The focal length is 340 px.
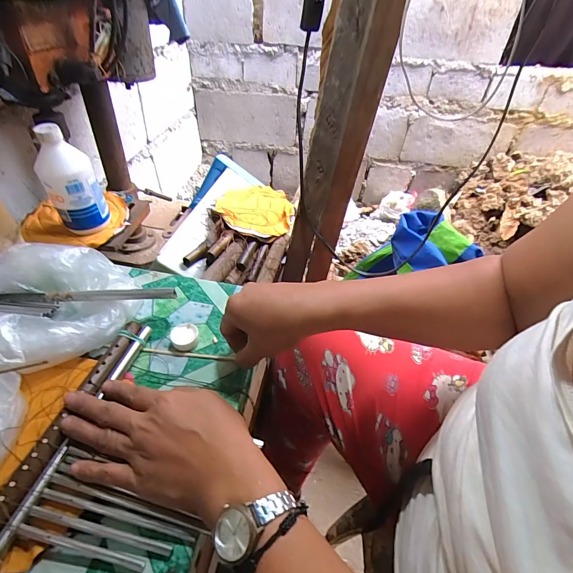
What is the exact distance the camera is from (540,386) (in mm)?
200

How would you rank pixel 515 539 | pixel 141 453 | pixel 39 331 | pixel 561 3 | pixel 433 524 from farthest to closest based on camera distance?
pixel 561 3 → pixel 39 331 → pixel 433 524 → pixel 141 453 → pixel 515 539

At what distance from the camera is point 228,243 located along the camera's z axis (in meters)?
0.62

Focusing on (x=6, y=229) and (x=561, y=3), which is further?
(x=561, y=3)

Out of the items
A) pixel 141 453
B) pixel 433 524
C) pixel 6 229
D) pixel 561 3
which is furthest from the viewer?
pixel 561 3

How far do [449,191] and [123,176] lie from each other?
1.26 metres

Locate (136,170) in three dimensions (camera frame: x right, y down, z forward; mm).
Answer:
(-461, -354, 1028)

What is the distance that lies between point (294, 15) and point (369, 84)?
3.366ft

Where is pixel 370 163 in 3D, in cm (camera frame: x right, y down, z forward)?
(34.5, -50.7, 139.1)

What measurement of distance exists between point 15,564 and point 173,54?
133.3cm

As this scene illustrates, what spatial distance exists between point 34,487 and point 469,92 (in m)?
1.53

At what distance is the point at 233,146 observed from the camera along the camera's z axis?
1.43m

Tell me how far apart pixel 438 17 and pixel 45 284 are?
4.493 feet

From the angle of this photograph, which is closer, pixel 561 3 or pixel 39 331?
pixel 39 331

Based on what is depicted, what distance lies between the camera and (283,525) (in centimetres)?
22.1

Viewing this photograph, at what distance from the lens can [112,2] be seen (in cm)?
50.5

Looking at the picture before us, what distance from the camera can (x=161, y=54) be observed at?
109.5 cm

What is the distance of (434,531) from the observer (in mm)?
298

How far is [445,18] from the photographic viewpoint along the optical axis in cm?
111.5

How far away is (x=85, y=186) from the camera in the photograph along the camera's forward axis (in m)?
0.51

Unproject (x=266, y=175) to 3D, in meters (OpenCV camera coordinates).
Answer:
(-0.088, -0.498, 1.502)

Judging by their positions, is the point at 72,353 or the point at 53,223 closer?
the point at 72,353

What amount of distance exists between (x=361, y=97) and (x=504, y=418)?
408mm
